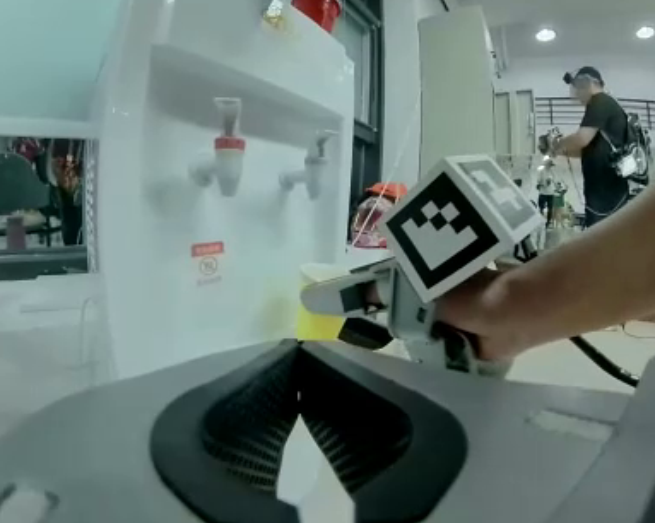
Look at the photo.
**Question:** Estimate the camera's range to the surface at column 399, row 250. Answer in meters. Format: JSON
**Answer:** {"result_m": 0.168}

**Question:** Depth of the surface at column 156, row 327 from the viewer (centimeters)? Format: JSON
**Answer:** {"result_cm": 19.7}

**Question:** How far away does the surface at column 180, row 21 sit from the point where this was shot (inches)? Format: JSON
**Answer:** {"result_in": 4.7}

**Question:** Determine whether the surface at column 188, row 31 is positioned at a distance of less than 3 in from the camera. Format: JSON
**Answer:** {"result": false}

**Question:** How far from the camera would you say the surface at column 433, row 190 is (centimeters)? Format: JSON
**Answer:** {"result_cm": 14.8}

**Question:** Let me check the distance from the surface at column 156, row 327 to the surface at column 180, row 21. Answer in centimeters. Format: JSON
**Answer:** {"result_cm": 25.3}

